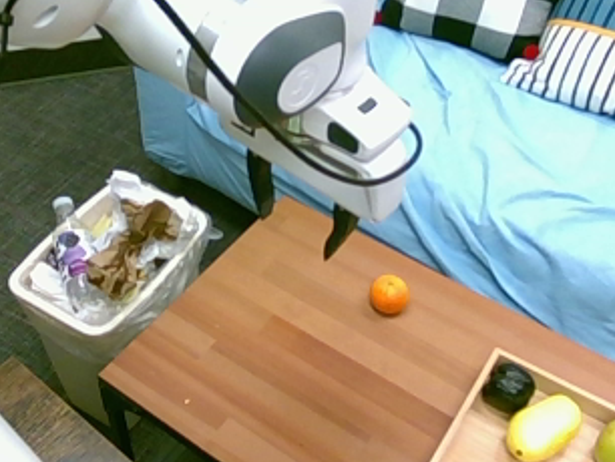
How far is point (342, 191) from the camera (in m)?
0.740
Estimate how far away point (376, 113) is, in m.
0.677
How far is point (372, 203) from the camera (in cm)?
71.7
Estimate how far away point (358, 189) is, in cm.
72.3
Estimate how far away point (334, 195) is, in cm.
76.4
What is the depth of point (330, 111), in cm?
67.1
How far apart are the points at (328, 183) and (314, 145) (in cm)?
3.9
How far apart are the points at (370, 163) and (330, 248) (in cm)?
15.1
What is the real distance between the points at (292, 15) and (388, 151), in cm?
17.7
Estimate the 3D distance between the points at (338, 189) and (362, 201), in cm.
2.7
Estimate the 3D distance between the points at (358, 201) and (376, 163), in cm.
5.8
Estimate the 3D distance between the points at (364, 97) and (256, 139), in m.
0.140
